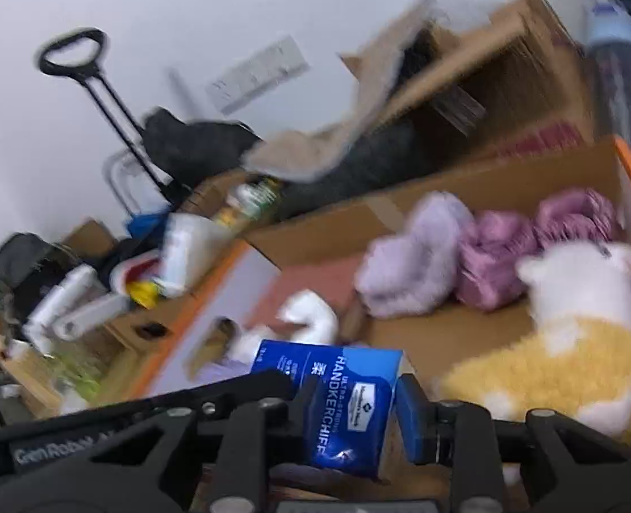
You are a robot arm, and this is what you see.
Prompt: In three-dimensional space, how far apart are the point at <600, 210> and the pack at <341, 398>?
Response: About 20 centimeters

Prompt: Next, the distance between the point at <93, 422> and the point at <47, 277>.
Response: About 154 centimeters

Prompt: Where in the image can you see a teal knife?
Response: Teal knife not visible

